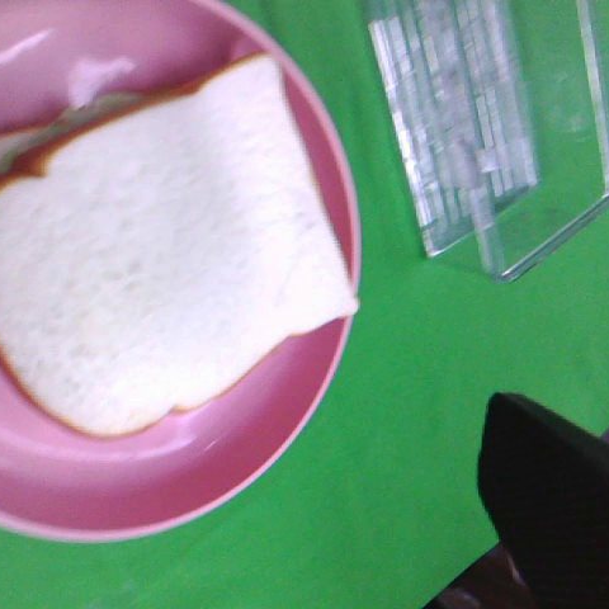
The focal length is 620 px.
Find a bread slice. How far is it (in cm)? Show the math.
Position in the image: (156, 246)
Opposite edges: (98, 122), (214, 396)
Size in pixels = √((214 - 98)² + (396 - 122)²) = 298 px
Real size ≈ 11.1 cm
Depth = focal length · real size / size in pixels = 620 · 11.1 / 298 = 23.1 cm
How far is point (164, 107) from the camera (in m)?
0.217
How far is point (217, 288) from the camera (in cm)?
23.7
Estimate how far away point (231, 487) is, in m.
0.251
